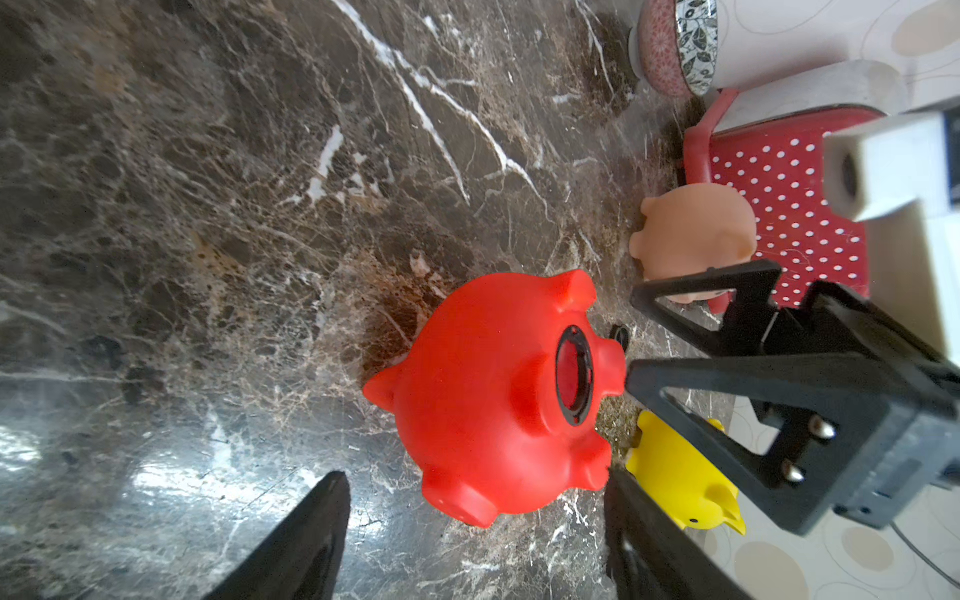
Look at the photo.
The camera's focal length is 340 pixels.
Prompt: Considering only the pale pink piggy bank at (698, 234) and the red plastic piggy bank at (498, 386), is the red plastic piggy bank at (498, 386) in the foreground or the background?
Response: the foreground

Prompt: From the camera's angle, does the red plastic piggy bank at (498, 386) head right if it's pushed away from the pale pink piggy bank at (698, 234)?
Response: no

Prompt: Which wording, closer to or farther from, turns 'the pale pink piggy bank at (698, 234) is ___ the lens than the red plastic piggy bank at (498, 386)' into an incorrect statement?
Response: closer to

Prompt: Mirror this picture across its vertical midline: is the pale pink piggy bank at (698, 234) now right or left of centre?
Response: left

